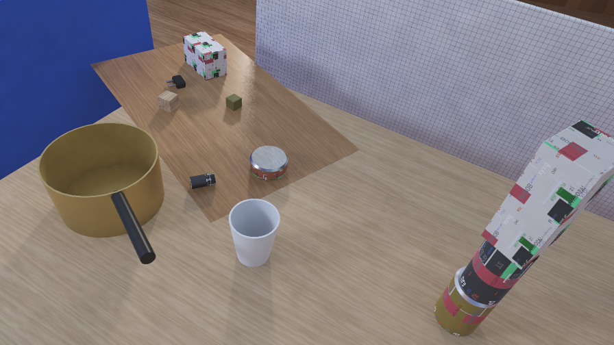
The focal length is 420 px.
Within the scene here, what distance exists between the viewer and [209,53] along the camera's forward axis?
3.663ft

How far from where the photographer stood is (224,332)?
26.22 inches

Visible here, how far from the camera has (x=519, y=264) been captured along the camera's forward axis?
529mm

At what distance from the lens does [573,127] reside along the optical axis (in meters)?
0.473

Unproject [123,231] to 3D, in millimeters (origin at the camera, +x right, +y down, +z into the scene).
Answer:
(-341, 110, 772)

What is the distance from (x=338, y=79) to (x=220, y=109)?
0.507 meters

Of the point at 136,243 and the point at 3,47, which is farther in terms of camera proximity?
the point at 3,47

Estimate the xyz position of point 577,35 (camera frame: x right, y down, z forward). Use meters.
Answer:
(0.659, -0.335, 1.011)

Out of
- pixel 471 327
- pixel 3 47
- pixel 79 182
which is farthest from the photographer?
pixel 3 47

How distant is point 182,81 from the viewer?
1.113 metres

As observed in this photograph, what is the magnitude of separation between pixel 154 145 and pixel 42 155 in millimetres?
189

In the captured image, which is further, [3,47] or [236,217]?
[3,47]

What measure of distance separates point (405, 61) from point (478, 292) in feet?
2.740

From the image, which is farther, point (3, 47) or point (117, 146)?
point (3, 47)

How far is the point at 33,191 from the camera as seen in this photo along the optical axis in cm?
82.4

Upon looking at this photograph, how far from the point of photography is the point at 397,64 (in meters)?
1.285

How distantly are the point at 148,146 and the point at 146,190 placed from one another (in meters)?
0.121

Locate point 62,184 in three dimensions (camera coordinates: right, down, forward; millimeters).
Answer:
(-479, 23, 811)

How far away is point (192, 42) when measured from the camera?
45.18 inches

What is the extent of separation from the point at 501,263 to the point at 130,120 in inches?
33.93

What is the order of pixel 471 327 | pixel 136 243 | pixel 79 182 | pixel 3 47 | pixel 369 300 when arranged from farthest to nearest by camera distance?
pixel 3 47 > pixel 79 182 > pixel 369 300 > pixel 471 327 > pixel 136 243

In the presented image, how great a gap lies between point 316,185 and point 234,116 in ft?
0.998

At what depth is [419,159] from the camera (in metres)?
1.025
